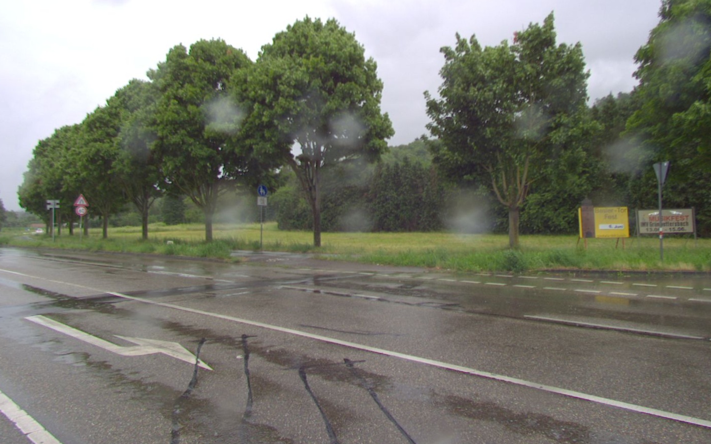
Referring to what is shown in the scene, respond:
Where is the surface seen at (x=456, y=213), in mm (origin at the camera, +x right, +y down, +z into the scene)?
(10611, -870, 52928)

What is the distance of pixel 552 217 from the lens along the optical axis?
43.0 meters

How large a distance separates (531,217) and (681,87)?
26166mm

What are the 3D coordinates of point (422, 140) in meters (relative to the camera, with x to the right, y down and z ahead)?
(2.89, -3.42, 21.69)

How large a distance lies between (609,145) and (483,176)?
29156mm

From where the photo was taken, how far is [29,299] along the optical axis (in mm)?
9975

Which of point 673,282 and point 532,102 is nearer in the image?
point 673,282

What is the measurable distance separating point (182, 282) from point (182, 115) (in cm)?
1636

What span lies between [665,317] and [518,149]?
25.8 feet

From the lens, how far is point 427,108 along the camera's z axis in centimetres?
2118

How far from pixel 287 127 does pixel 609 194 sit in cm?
3129

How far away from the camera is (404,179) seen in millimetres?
59703

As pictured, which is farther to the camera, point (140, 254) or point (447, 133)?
point (140, 254)

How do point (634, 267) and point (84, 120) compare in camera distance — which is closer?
point (634, 267)

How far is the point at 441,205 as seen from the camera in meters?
55.8

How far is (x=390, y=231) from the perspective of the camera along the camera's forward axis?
193ft

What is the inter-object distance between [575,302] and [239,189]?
20753 mm

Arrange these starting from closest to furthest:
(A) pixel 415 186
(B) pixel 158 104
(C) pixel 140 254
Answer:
(C) pixel 140 254 < (B) pixel 158 104 < (A) pixel 415 186

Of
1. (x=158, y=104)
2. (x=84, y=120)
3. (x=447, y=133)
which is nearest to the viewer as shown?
(x=447, y=133)

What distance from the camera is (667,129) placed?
2102cm

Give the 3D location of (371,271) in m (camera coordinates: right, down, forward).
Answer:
(0.52, 1.58, 16.74)

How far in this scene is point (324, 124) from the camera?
70.8 feet

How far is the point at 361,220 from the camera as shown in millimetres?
62961
